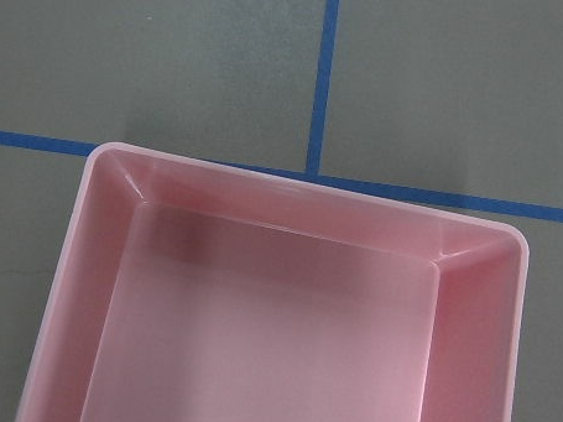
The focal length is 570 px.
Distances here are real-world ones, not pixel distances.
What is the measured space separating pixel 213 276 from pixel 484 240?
17.8 cm

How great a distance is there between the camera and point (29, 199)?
0.40m

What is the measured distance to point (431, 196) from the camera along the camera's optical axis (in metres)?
0.43

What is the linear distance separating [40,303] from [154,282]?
79 millimetres

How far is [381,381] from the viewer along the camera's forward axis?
0.40m

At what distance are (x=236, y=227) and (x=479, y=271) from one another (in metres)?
0.16

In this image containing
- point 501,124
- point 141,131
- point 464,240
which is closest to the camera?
point 464,240

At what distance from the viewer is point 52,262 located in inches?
15.45

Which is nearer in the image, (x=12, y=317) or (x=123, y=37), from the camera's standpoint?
(x=12, y=317)

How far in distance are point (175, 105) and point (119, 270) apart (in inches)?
5.01

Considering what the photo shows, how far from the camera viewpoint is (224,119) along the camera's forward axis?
1.385ft

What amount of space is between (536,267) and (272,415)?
0.22 metres

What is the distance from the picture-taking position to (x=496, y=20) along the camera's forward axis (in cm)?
45.7

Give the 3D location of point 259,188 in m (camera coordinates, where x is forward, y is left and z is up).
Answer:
(0.331, 0.013, 0.013)

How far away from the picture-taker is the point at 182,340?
389mm

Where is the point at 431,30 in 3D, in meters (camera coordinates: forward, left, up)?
(0.450, -0.116, 0.141)

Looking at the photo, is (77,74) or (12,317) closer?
(12,317)

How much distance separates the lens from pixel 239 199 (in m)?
0.36

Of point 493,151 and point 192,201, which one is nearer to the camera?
point 192,201

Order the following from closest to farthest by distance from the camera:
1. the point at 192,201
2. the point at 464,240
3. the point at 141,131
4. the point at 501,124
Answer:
the point at 464,240 < the point at 192,201 < the point at 141,131 < the point at 501,124

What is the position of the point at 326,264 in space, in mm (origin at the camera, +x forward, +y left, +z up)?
(408, -31, -38)

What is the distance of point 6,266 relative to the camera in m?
0.39

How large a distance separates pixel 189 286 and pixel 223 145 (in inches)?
4.15
